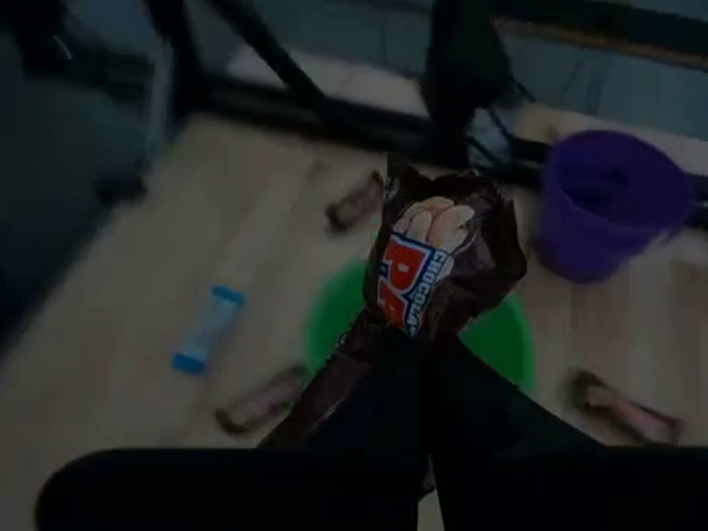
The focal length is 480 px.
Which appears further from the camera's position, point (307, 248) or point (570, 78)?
point (570, 78)

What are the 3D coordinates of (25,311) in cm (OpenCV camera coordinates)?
(-34.2, 4.9, 50.9)

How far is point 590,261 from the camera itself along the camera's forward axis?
0.492 m

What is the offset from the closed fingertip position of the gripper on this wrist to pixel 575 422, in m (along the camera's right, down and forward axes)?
(0.197, 0.131, 0.336)

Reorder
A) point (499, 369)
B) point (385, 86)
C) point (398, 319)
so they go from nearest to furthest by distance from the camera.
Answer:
point (398, 319) < point (499, 369) < point (385, 86)

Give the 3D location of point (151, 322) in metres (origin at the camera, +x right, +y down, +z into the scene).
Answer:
(-0.211, 0.059, 0.505)

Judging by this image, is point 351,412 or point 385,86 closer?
point 351,412

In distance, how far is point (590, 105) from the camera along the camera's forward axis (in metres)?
2.155

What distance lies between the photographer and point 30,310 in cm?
51.2

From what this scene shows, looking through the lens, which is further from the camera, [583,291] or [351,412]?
[583,291]

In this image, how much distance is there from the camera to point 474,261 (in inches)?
3.85

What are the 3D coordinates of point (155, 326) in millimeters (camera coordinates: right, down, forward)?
(-205, 63, 502)

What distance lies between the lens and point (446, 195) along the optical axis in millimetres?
106

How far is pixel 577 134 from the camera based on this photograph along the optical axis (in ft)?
1.695

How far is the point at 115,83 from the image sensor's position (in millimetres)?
724

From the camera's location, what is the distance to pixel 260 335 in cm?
49.6

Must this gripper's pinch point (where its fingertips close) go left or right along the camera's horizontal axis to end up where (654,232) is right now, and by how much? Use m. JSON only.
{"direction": "right", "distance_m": 0.266}

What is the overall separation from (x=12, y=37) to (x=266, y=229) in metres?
0.484

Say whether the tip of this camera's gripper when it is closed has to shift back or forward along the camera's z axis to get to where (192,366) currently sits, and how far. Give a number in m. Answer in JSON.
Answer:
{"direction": "forward", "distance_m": 0.366}

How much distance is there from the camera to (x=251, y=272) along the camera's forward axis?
54.3cm

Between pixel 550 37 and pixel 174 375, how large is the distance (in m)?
2.719

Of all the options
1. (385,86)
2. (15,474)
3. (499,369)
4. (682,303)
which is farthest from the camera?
(385,86)

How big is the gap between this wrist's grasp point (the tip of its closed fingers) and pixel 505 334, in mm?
282

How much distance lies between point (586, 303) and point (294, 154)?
414mm

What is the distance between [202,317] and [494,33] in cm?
43.6

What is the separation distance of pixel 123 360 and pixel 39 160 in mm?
380

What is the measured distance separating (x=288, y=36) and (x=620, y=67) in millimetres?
1687
